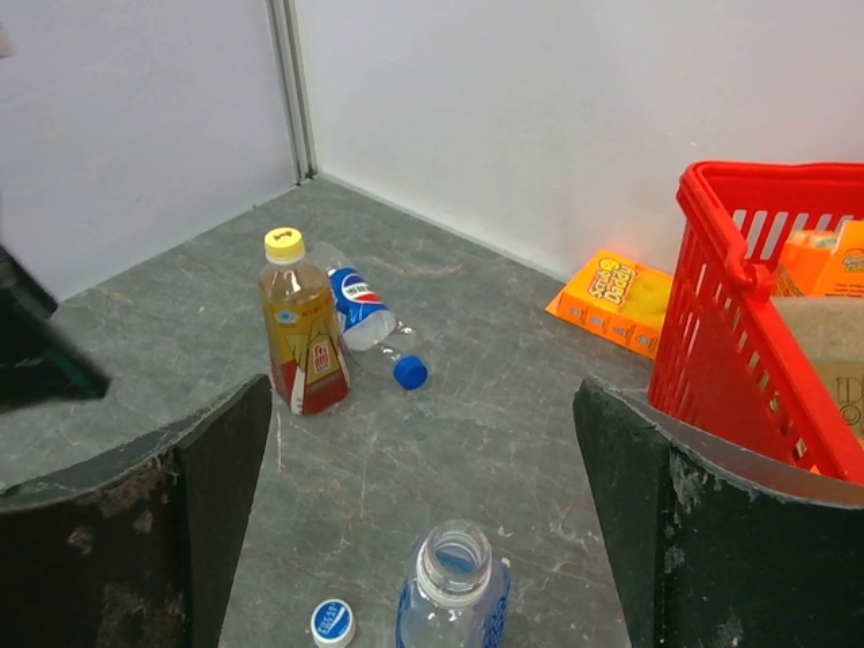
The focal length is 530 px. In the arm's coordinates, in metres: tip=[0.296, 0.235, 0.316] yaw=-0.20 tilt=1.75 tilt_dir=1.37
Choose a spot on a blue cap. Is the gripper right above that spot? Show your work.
Blue cap: at (409, 371)
Spot straight below the gripper: (423, 563)
Error right in the picture ≈ -0.014 m
Error up in the picture ≈ 0.254 m
Picture right, in the arm's axes = (cos(yaw), sin(yaw)) = (cos(-0.20), sin(-0.20)) = (0.980, -0.199)
Picture up, in the arm's axes = (-sin(yaw), cos(yaw)) = (0.199, 0.980)
Move = error right · picture right + error up · picture up = -0.014 · (0.980, -0.199) + 0.254 · (0.199, 0.980) = (0.037, 0.252) m
New position = tip + move = (0.296, 0.235) + (0.037, 0.252) = (0.333, 0.487) m
Distance to move = √(0.037² + 0.252²) = 0.255 m
Lined up (within 0.02 m)? 0.255 ≥ 0.02, so no
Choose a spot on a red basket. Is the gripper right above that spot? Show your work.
Red basket: at (733, 374)
Spot straight below the gripper: (423, 563)
Error right in the picture ≈ 0.195 m
Error up in the picture ≈ 0.127 m
Picture right, in the arm's axes = (cos(yaw), sin(yaw)) = (cos(-0.20), sin(-0.20)) = (0.980, -0.199)
Picture up, in the arm's axes = (-sin(yaw), cos(yaw)) = (0.199, 0.980)
Move = error right · picture right + error up · picture up = 0.195 · (0.980, -0.199) + 0.127 · (0.199, 0.980) = (0.216, 0.086) m
New position = tip + move = (0.296, 0.235) + (0.216, 0.086) = (0.512, 0.321) m
Distance to move = √(0.216² + 0.086²) = 0.232 m
Lined up (within 0.02 m)? 0.232 ≥ 0.02, so no
